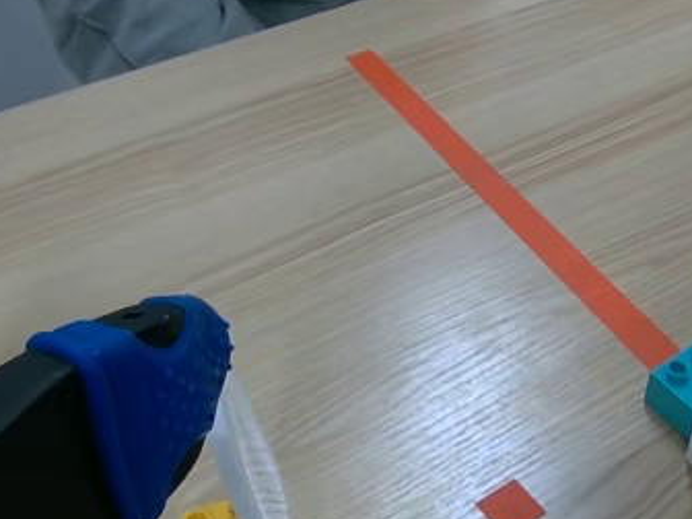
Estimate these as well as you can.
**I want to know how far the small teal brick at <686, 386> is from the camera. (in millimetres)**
316

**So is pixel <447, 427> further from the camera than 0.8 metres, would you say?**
No

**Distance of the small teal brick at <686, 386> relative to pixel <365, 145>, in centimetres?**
23.9

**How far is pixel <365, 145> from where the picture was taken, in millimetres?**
480

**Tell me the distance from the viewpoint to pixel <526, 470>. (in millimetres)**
320

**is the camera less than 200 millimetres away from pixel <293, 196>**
No

